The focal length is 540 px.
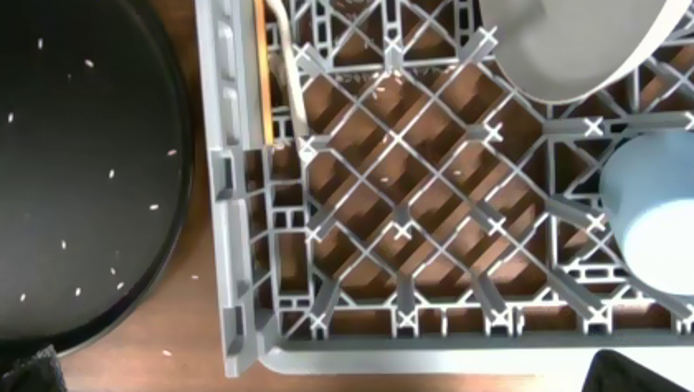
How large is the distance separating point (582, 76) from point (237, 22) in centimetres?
20.8

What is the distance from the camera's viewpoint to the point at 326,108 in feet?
1.32

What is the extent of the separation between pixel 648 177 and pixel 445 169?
132 mm

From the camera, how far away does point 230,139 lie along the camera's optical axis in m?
0.33

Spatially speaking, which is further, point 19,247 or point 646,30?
point 19,247

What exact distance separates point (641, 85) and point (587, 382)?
13.32 inches

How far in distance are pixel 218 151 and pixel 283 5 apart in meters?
0.14

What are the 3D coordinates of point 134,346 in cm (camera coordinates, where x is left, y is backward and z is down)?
(17.9, -44.4, 12.7)

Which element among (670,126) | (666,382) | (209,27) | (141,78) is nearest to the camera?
(666,382)

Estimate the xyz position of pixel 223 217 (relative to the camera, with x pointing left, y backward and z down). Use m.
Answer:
(0.074, -0.320, 0.013)

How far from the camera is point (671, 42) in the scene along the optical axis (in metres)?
0.37

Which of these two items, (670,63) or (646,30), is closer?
(646,30)

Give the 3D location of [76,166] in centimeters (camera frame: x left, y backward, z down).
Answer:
(22.2, -42.6, -2.4)

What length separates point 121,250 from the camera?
1.409 ft

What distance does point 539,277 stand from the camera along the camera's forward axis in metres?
0.40

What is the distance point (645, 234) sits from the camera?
296mm

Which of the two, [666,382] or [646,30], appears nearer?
[666,382]

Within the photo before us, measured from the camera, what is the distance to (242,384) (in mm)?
439

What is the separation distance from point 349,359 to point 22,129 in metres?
0.32

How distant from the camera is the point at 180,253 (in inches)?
17.00

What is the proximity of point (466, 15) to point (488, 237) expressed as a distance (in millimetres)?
160

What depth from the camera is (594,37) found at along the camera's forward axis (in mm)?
276

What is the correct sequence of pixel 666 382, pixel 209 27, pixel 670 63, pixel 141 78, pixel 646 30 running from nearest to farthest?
pixel 666 382
pixel 646 30
pixel 209 27
pixel 670 63
pixel 141 78
